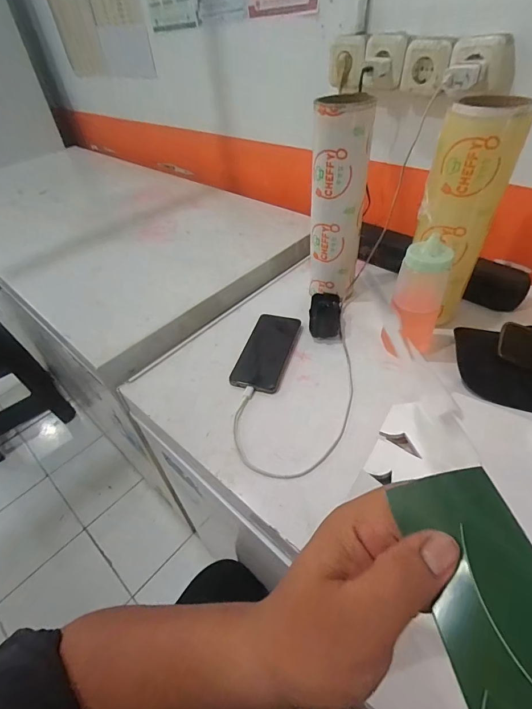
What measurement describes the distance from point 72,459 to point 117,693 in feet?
4.632

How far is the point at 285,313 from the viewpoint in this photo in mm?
655

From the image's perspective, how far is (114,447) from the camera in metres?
1.413

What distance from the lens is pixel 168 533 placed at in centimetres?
117.1

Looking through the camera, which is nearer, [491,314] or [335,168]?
[335,168]

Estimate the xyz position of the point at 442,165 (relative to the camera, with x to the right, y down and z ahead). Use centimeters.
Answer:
(23.0, -24.6, 45.4)

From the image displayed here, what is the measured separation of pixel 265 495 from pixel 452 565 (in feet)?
0.930

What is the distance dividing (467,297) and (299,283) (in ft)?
1.033

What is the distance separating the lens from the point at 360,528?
0.179 metres

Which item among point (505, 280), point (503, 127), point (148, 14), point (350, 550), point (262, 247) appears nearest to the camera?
point (350, 550)

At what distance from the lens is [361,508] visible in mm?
188

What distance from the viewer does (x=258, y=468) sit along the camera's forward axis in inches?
17.54

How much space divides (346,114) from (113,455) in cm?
138.8

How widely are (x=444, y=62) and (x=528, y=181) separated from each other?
0.272 m

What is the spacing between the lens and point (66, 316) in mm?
971

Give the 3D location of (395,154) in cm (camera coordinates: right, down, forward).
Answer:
(28.6, -44.4, 77.3)

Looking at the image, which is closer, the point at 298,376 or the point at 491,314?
the point at 298,376

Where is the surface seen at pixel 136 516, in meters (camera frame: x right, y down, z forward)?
(-0.456, 0.570, 1.224)

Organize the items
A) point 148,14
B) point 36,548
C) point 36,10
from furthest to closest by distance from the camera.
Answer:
point 36,10 → point 36,548 → point 148,14

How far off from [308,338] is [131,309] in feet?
1.176

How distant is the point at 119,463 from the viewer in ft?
4.452

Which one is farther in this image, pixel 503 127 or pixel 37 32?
pixel 37 32

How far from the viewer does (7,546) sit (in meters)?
1.194
